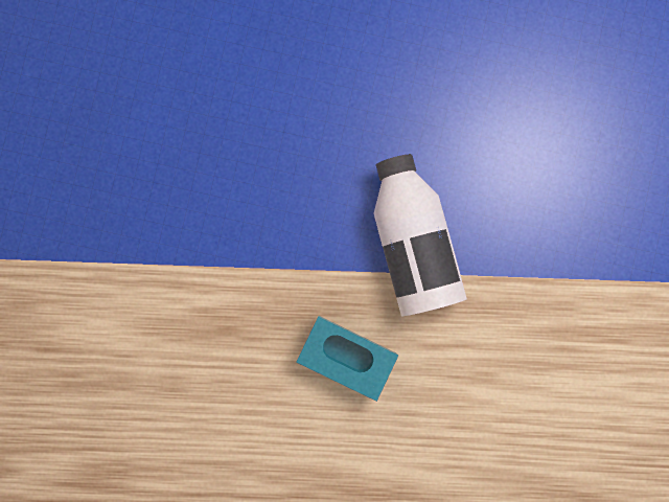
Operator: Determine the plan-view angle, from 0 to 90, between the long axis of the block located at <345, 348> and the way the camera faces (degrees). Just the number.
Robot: 63
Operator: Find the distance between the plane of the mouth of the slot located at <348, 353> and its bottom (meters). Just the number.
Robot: 0.024
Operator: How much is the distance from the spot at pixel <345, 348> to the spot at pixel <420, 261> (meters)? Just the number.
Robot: 0.099
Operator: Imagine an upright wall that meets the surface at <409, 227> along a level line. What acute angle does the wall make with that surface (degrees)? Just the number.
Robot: 78
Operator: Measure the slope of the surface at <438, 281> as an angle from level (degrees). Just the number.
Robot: 12
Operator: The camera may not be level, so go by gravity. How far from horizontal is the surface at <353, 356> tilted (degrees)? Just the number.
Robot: 0
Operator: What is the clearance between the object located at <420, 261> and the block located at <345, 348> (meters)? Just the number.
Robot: 0.028
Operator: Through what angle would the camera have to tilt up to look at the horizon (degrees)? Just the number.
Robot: 87
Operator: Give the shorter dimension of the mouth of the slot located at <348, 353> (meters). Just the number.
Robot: 0.020
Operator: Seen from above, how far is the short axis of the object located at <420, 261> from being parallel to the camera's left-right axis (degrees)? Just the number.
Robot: 13
